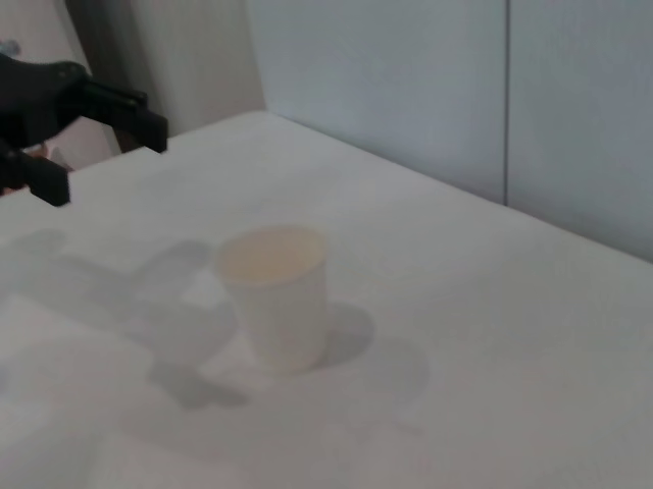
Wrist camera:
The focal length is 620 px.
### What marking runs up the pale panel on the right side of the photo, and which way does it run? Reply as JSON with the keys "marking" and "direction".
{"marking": "dark line", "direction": "vertical"}

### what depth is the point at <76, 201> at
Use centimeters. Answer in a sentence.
The scene depth at the point at <76, 201> is 68.4 cm.

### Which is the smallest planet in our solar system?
Mercury

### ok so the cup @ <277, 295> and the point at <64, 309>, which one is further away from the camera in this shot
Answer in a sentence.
Of the cup @ <277, 295> and the point at <64, 309>, the more distant from the viewpoint is the point at <64, 309>.

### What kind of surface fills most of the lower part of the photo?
A plain white tabletop

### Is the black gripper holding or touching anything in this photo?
No, the gripper's jaws are open and not holding anything.

